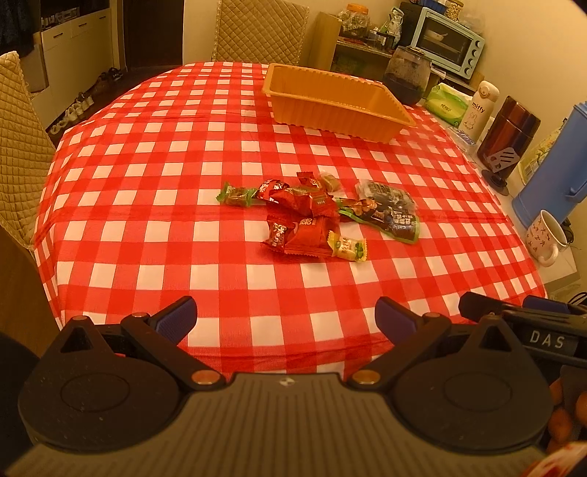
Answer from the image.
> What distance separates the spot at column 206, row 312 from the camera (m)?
0.231 m
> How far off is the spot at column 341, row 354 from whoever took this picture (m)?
0.227 m
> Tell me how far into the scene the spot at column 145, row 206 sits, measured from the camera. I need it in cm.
29.4 cm
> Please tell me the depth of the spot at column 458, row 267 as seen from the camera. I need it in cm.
31.3 cm
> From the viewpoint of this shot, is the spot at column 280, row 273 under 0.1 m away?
nope
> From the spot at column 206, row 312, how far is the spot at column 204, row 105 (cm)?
40.4 cm
